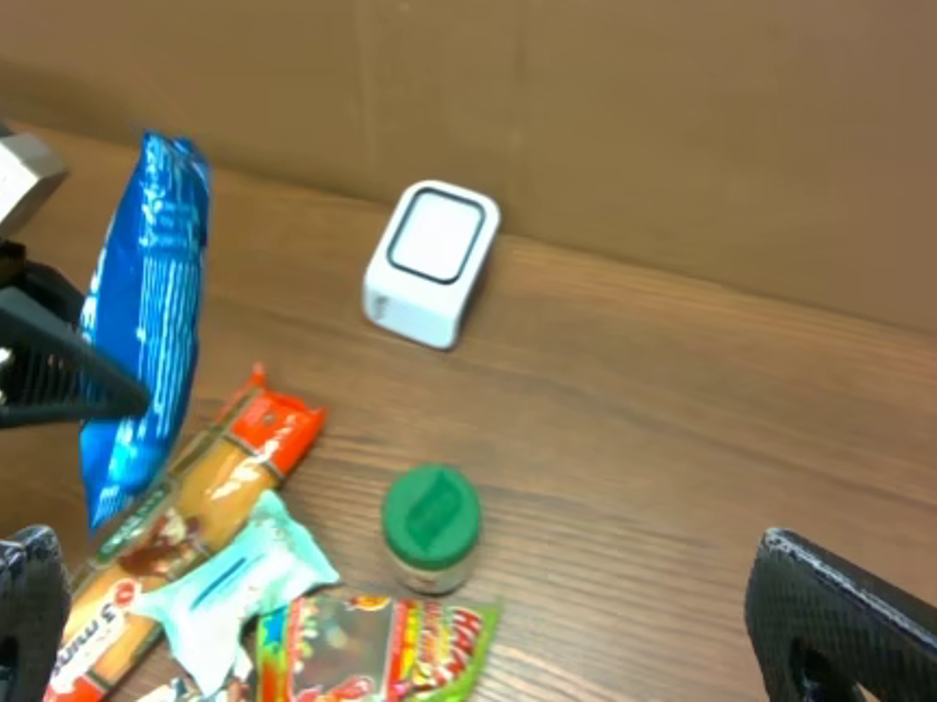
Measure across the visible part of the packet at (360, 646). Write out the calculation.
True size ≈ 15.4 cm
Edges: (257, 646), (488, 646)
Size in the image = 488 - 257 = 231 px
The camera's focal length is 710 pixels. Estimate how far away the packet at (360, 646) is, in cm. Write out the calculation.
Distance = focal length * true size / size in the image = 710 * 15.4 / 231 = 47.3 cm
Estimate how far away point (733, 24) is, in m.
0.49
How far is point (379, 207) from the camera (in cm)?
74.9
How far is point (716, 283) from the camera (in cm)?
66.9
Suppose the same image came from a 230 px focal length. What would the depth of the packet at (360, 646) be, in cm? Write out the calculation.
Distance = focal length * true size / size in the image = 230 * 15.4 / 231 = 15.3 cm
